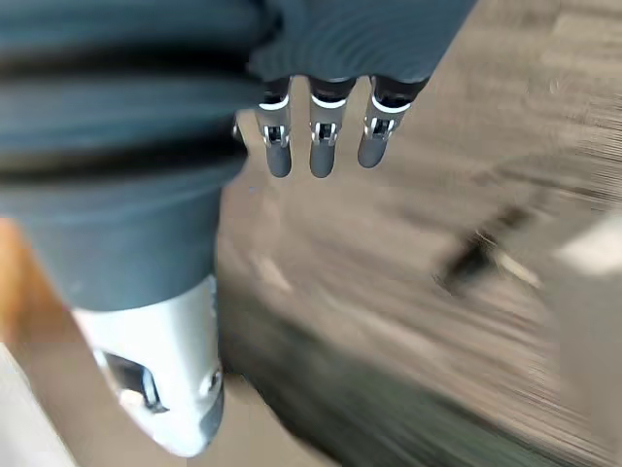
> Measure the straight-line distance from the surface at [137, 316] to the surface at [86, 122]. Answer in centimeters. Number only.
4.8
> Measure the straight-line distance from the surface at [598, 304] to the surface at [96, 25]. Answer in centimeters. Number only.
41.0
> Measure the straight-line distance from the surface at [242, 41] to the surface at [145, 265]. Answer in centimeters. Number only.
4.9
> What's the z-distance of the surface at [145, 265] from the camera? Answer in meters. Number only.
0.066
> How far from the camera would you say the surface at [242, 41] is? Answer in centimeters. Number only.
5.1
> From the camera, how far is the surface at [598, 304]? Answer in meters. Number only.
0.283
